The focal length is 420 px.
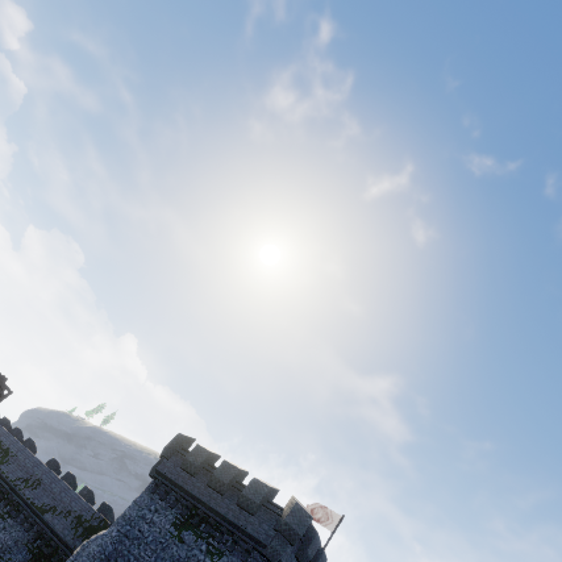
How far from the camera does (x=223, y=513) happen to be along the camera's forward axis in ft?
76.0

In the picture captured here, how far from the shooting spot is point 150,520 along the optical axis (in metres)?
24.4

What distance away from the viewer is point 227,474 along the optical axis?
2480cm

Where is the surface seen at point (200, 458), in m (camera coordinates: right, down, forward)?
(-5.20, 11.72, 26.20)

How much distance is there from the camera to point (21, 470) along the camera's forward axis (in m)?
33.2

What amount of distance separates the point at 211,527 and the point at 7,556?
15.5m

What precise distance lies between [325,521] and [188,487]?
12106 mm

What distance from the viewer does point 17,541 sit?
2843 centimetres

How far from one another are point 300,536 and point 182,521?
7.41 metres

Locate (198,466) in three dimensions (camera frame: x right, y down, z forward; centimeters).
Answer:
(-530, 1206, 2578)

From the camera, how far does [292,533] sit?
21.5m

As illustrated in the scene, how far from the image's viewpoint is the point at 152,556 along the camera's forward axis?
2249 cm

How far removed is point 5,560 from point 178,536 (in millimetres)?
13346

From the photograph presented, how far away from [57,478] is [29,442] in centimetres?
1263

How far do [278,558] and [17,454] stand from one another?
86.2 ft

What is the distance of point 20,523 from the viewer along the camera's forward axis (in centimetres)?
2943

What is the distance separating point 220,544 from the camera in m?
22.2

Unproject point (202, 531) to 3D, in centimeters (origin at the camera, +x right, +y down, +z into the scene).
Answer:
(-462, 1477, 2310)
